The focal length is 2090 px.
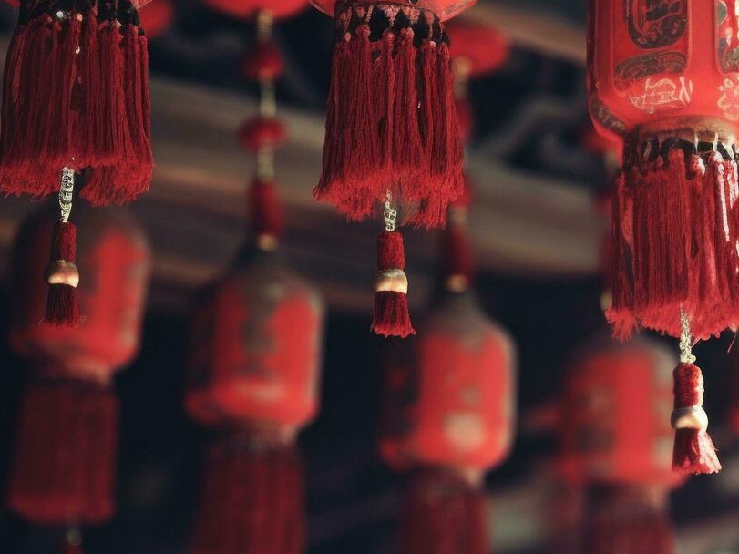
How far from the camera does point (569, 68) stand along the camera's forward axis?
16.0 ft

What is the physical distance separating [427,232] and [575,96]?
56 cm

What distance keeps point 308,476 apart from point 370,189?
3.12m

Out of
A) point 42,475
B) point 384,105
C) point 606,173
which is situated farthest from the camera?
point 606,173

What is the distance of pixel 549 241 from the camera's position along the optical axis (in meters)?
5.23

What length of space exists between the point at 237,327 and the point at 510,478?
175 centimetres

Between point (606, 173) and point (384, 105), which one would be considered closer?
point (384, 105)

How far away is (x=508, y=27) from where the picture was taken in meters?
4.07

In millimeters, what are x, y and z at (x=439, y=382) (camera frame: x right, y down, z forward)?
(145, 217, 4321)

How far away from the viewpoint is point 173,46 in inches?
178

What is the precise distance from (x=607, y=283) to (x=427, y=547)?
98 cm

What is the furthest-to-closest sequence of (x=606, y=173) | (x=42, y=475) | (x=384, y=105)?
(x=606, y=173), (x=42, y=475), (x=384, y=105)

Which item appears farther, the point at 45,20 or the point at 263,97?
the point at 263,97

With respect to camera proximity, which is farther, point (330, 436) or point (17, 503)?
point (330, 436)

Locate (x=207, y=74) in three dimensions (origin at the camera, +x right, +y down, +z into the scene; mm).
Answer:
(-355, -444, 4596)

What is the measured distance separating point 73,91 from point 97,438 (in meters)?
1.42

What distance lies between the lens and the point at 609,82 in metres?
2.87

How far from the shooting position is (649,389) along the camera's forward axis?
4567mm

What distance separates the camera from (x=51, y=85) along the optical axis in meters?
2.64

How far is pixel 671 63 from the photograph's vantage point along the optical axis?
9.23 ft

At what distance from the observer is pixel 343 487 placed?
569 cm

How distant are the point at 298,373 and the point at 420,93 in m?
1.56

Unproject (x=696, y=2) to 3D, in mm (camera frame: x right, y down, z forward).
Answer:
(447, -375, 2835)
